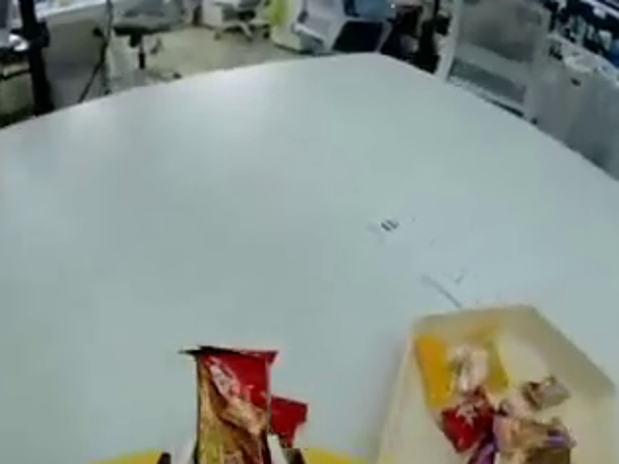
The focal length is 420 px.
Let me check the distance from the spot at (181, 10) to the spot at (254, 179). [centimeters]
239.8 centimeters.

What's the length of the vector from the spot at (472, 197) to the spot at (215, 170), in centimeters?
31.3 centimeters.

How far is the spot at (71, 83) to the spot at (289, 14), in centimeters?
223.8 centimeters.

What's the z-distance of the spot at (472, 197) from the camera, in centimeters?
49.2 centimeters.

How much distance separates the camera from the spot at (429, 441), in centimeters?
23.5 centimeters.

From where this photo was taken, how far away is the spot at (289, 14), in centimeters?
355.9 centimeters.

What's the distance to the spot at (71, 83) from the camera position, in centimeters?
210.6 centimeters.

Where along the depth axis is the spot at (254, 179), counting from the camera, in centimeters?
44.8 centimeters.

